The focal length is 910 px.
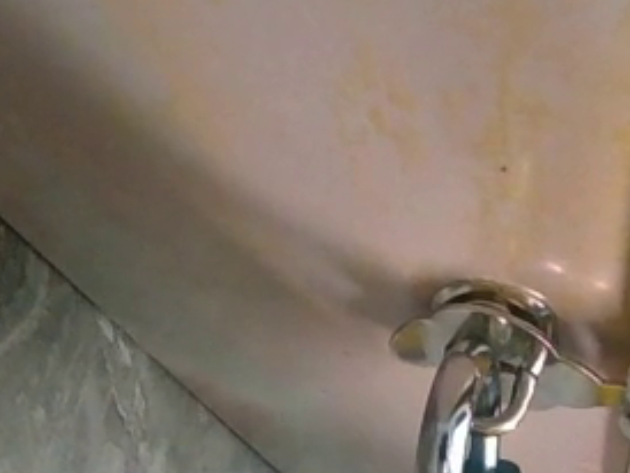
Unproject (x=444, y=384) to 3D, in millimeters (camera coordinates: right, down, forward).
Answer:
(12, 14, 82)

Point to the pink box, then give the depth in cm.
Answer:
(364, 1), 5.5 cm

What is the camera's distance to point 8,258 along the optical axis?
10.6 cm

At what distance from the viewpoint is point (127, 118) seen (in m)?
0.075

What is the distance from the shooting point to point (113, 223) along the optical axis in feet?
0.313

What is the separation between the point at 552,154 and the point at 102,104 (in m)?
0.036

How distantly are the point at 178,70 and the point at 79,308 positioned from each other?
0.060 m

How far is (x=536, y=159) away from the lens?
0.063 metres

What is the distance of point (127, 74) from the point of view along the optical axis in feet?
0.228

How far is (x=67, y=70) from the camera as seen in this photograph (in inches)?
2.80

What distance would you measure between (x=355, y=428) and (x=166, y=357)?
32mm

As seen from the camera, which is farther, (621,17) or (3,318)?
(3,318)

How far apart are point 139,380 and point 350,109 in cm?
8.2

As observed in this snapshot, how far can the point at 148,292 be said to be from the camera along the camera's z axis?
0.111 metres

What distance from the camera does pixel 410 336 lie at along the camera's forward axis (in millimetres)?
91

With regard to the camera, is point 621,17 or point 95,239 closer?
point 621,17

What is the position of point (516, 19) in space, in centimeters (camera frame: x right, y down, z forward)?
(1.2, -1.3, 5.2)
